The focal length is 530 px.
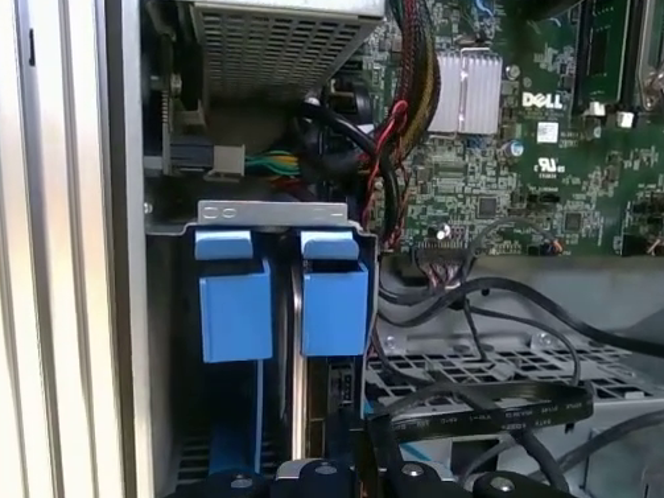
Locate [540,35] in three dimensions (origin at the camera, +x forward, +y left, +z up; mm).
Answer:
(311, -120, 123)

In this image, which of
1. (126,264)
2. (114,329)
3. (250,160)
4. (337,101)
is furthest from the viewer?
(114,329)

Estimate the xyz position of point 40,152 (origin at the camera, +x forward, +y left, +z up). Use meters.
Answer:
(0.281, 0.159, 0.053)

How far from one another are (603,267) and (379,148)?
0.703 feet

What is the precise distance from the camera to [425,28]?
0.23 metres

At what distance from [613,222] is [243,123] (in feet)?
0.78

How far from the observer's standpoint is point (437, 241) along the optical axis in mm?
311

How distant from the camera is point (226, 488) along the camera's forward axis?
0.329ft

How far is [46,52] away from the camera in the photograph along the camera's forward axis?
0.28 m

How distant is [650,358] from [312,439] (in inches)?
8.57

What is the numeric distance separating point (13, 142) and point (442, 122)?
0.23 m

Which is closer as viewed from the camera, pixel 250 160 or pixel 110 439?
pixel 250 160

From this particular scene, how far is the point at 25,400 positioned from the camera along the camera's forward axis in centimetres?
28.8

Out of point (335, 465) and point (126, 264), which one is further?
point (126, 264)

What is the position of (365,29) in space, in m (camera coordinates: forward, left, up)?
(0.156, -0.010, 0.064)

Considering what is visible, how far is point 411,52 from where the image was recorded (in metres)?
0.23

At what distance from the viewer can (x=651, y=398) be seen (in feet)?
0.86

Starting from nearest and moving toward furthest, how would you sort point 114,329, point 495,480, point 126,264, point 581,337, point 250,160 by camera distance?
point 495,480, point 126,264, point 250,160, point 114,329, point 581,337

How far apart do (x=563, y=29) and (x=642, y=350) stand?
0.620 ft

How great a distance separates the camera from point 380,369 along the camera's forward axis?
0.955ft

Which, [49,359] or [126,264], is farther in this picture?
[49,359]

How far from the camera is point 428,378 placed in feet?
0.92

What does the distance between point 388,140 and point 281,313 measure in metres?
0.10
